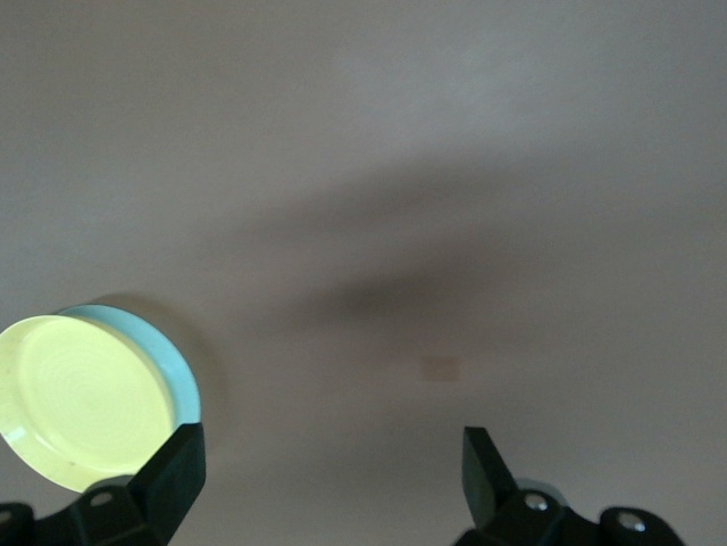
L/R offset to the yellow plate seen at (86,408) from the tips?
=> left: 0.252 m
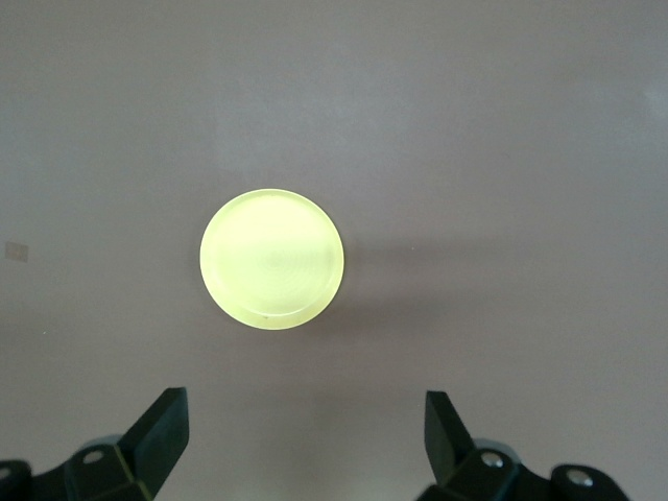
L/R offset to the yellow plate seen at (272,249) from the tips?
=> left: 0.070 m
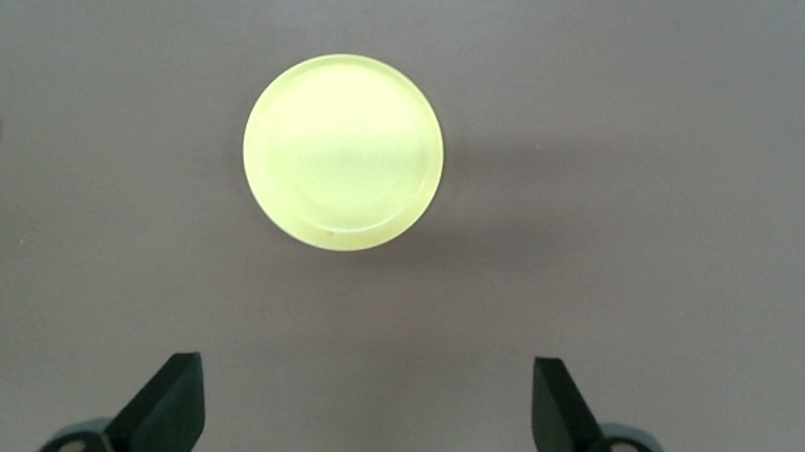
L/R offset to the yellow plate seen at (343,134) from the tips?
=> left: 0.049 m
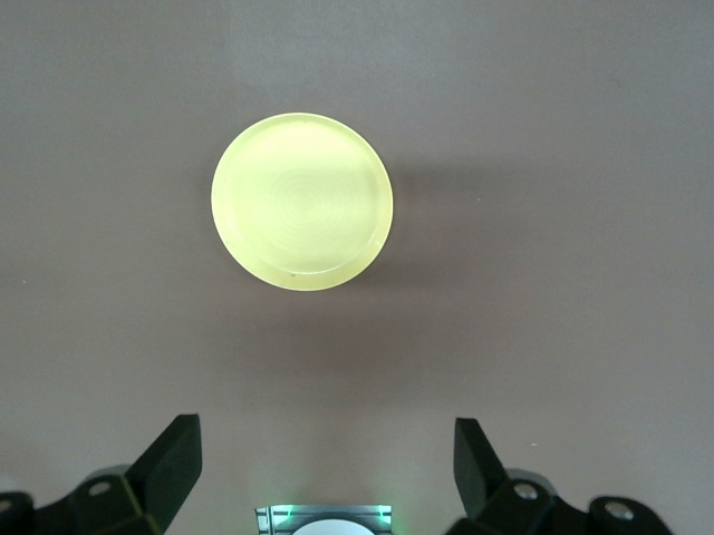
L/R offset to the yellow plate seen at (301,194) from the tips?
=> left: 0.047 m
